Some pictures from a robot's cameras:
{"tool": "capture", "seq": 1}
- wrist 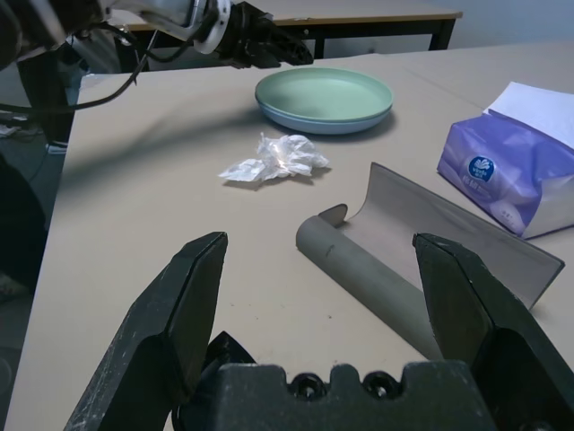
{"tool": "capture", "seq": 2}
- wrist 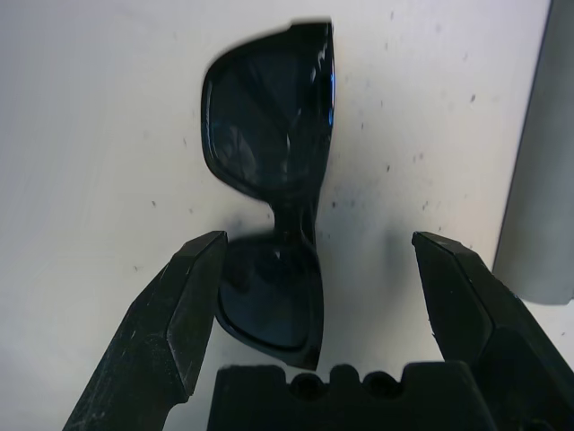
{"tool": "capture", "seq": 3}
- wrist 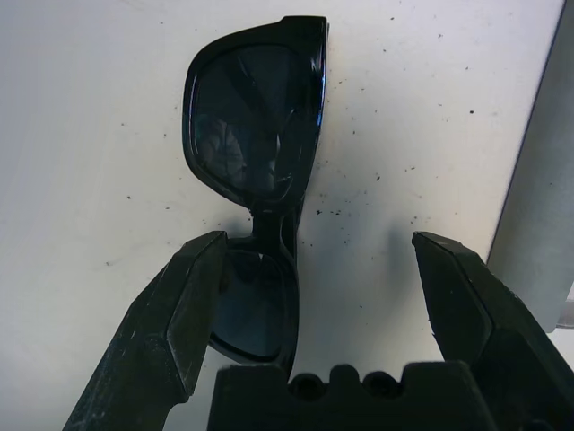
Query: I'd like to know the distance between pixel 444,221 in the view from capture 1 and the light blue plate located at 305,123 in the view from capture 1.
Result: approx. 21.5 centimetres
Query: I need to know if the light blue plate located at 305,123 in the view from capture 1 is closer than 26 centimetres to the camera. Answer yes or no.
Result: no
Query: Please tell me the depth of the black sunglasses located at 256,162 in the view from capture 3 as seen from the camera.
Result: approx. 12.5 centimetres
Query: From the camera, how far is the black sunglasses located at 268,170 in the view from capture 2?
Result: approx. 13.1 centimetres
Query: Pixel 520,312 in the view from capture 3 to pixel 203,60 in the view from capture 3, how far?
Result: approx. 11.6 centimetres
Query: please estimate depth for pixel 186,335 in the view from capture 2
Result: approx. 8.6 centimetres
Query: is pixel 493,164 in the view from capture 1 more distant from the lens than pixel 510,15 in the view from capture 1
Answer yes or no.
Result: no
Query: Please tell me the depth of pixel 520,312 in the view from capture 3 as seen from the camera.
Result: approx. 7.9 centimetres
